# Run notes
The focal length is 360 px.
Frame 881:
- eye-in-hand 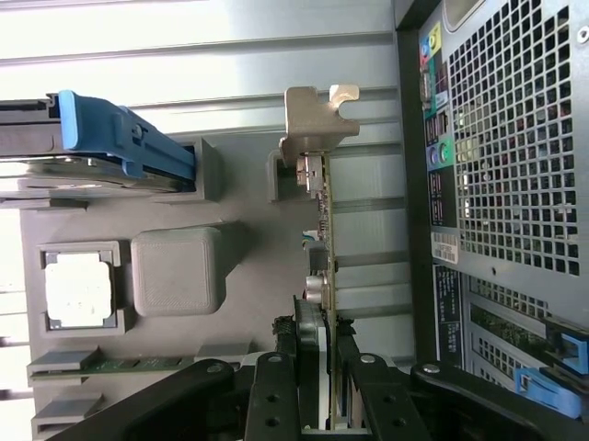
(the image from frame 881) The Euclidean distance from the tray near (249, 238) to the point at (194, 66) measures 5 in.
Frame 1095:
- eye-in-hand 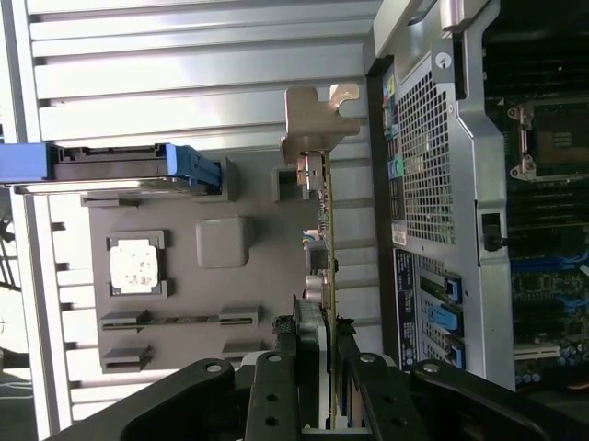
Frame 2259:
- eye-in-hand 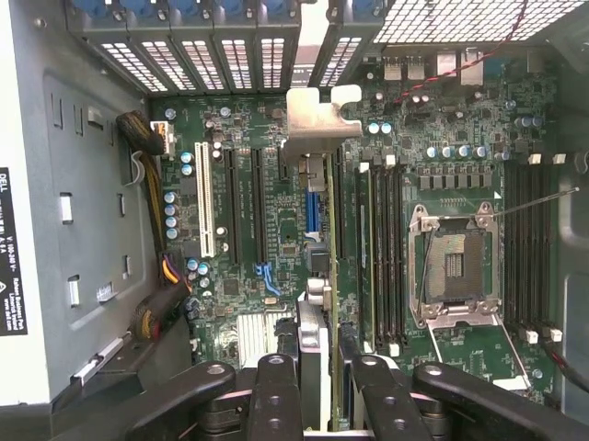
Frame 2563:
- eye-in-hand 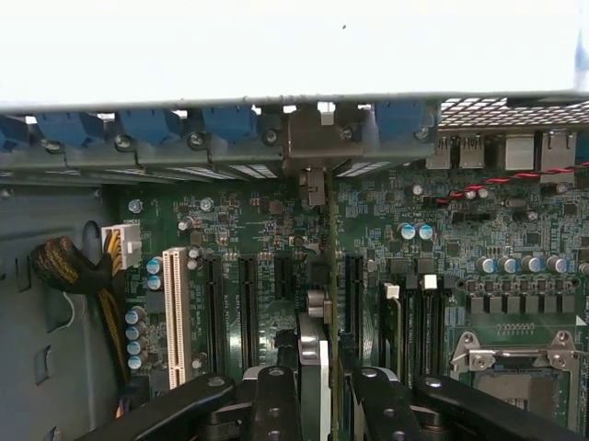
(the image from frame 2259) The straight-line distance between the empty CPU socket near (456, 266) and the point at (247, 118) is 8 in.
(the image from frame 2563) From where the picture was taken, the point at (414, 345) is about 8 in away.
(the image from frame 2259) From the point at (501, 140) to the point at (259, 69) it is 8 in.
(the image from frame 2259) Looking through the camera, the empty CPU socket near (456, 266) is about 12 in away.
